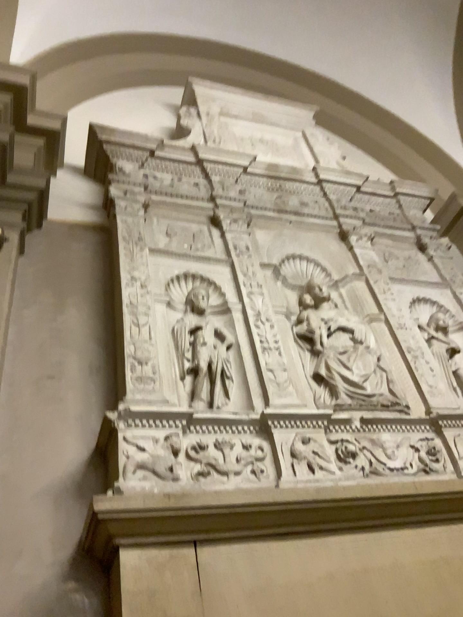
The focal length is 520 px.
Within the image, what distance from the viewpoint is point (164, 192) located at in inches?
110

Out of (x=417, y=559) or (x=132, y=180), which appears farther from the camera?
(x=132, y=180)

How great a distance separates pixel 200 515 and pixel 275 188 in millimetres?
2176

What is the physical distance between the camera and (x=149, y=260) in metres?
2.44

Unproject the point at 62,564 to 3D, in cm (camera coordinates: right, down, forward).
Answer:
(-53, 80, 162)

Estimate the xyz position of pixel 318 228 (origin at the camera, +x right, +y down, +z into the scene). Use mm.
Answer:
(508, -462, 3072)

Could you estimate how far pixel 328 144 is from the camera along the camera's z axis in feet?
12.0

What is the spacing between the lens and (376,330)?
2590 millimetres

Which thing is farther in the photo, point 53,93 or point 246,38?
point 246,38

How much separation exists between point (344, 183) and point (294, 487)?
7.41ft

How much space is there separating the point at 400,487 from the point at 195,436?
0.74m

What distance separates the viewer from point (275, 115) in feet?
12.3

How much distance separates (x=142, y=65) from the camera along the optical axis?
3848 millimetres

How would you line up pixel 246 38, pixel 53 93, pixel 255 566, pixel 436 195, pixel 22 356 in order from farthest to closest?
pixel 246 38, pixel 436 195, pixel 53 93, pixel 22 356, pixel 255 566

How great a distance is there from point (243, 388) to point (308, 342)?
1.47ft

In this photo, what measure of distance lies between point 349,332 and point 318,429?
64 centimetres

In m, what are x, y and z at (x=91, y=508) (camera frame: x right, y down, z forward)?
(-0.43, 0.61, 1.58)

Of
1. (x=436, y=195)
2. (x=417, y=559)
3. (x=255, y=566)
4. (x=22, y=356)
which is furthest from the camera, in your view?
(x=436, y=195)

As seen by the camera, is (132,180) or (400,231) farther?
(400,231)

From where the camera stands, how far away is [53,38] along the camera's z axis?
10.6 feet

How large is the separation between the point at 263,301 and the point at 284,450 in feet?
2.52

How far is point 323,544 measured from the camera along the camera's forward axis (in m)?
1.67

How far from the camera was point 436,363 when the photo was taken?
8.36ft
